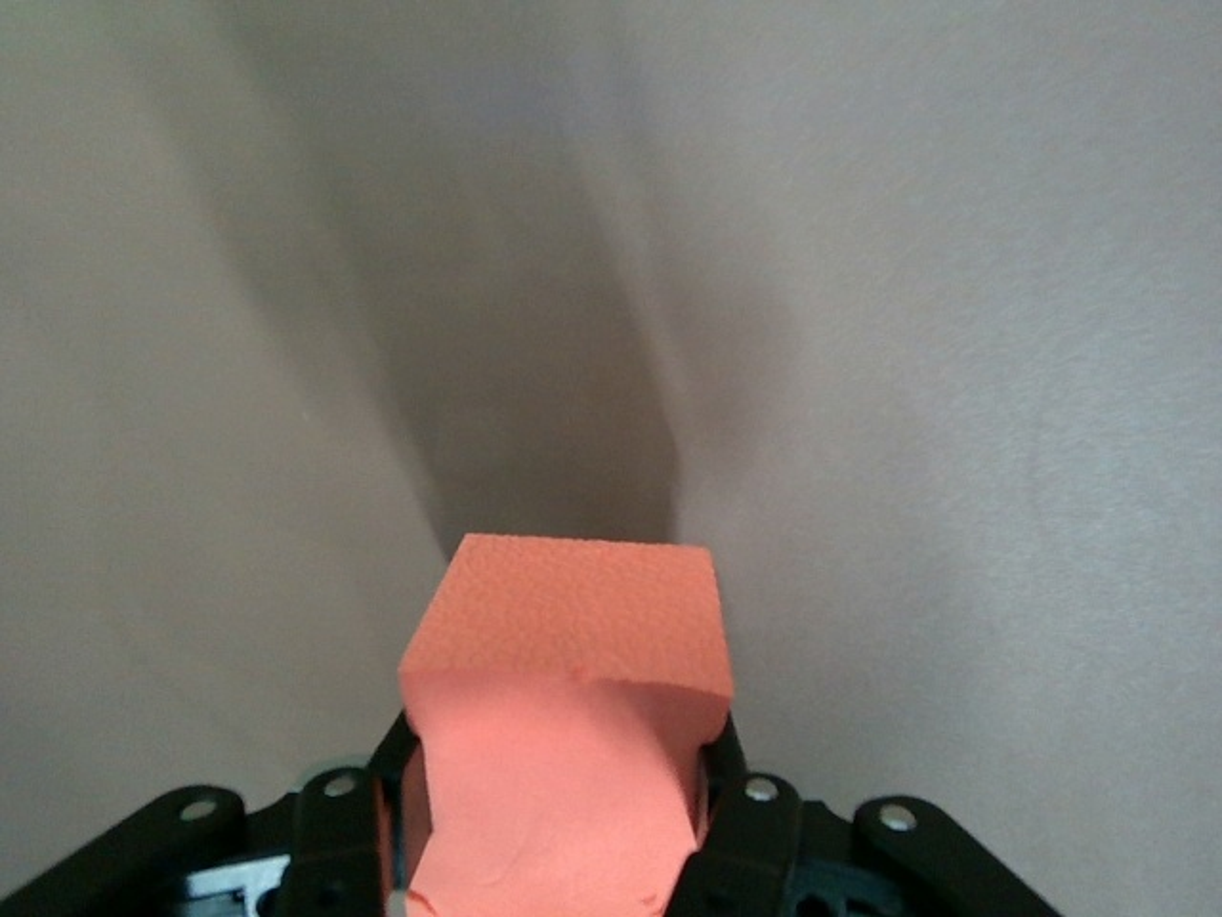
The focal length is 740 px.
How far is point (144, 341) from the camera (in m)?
0.227
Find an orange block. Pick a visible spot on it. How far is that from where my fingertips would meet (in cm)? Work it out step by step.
Where the fingertips would meet: at (570, 746), depth ≈ 16.4 cm
Orange block: at (566, 682), depth ≈ 12.7 cm
Ahead = object depth - fingertip depth = 12.7 - 16.4 = -3.7 cm
Right of the fingertips ≈ 0.2 cm
Down from the fingertips ≈ -2.5 cm
Distance = √(ahead² + right² + down²) = √((-3.7)² + 0.2² + (-2.5)²) = 4.5 cm
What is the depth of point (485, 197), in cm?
18.4
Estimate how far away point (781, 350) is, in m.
0.180
